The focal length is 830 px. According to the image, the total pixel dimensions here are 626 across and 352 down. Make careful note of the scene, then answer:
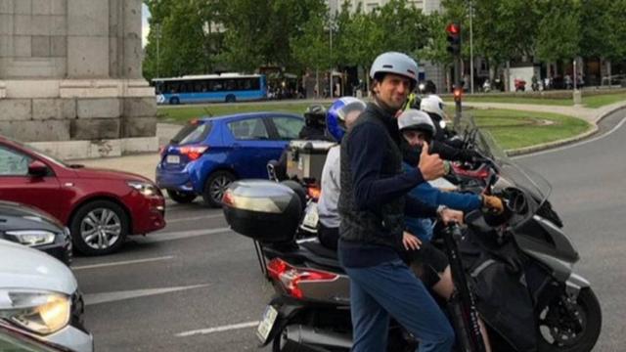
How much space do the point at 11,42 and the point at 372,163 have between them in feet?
65.0

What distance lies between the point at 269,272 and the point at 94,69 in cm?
1838

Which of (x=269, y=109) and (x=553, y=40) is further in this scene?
(x=553, y=40)

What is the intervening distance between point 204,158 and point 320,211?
8905 mm

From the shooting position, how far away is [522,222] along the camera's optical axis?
475 cm

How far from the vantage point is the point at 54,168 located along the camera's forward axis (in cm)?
969

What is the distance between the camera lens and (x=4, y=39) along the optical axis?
2136cm

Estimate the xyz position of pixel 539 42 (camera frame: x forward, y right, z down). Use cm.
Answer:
(7556, 2071, -1221)

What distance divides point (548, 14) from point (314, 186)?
72.3 metres

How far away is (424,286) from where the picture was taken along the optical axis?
416 centimetres

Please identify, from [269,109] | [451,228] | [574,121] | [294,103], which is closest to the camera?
[451,228]

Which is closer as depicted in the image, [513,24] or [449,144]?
[449,144]

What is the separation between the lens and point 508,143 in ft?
76.4

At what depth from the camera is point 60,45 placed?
71.6 ft

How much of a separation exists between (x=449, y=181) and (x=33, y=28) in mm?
17321

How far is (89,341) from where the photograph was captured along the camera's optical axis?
488 centimetres

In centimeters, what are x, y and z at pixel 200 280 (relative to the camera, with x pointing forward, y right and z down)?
(835, -114, 105)

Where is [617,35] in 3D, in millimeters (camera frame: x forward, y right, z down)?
(77625, 28634, -13191)

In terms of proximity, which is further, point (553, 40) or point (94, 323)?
point (553, 40)

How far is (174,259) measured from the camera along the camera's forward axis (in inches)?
375

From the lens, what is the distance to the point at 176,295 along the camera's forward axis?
777cm

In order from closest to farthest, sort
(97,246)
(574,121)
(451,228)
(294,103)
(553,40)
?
(451,228)
(97,246)
(574,121)
(294,103)
(553,40)

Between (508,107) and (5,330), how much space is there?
43171 mm
